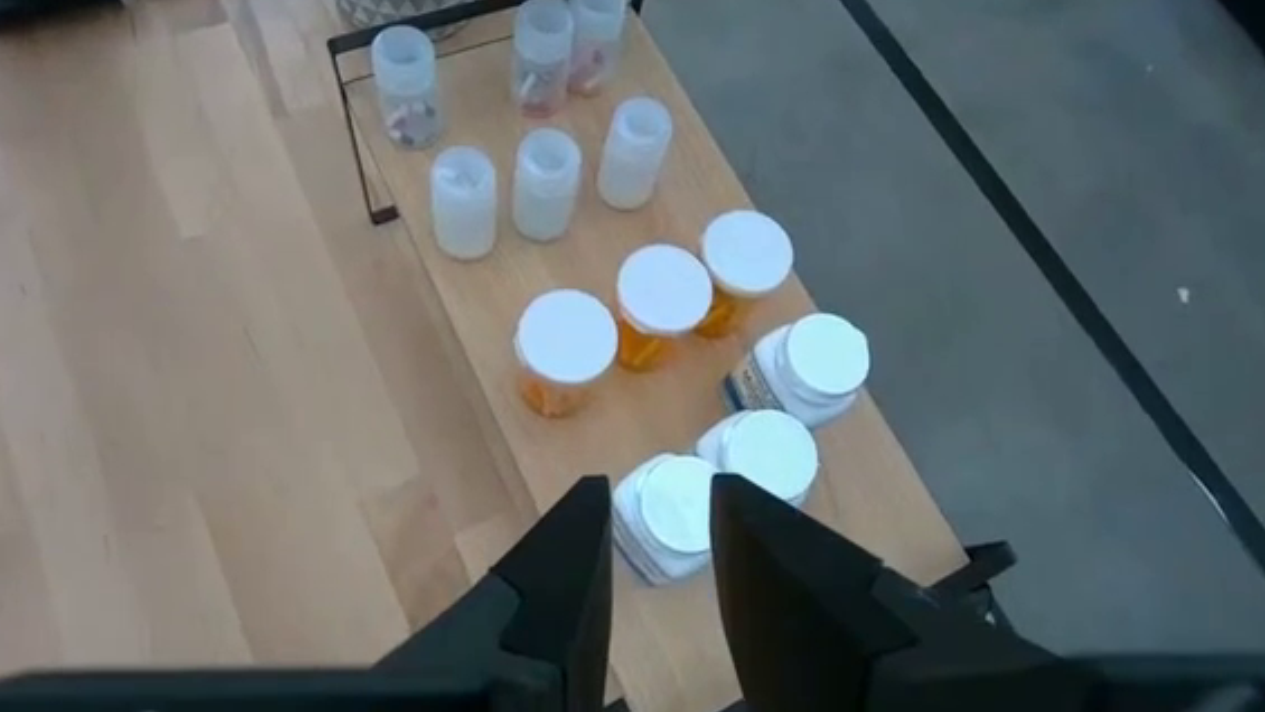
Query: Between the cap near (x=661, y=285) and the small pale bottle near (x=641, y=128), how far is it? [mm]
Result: 100 mm
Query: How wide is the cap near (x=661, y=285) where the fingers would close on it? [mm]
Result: 43 mm
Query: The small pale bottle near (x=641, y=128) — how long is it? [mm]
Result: 61 mm
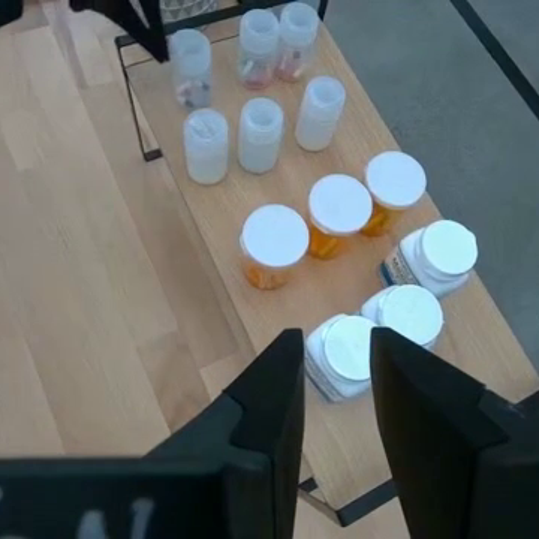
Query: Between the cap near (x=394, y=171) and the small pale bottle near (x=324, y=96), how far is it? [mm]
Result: 87 mm
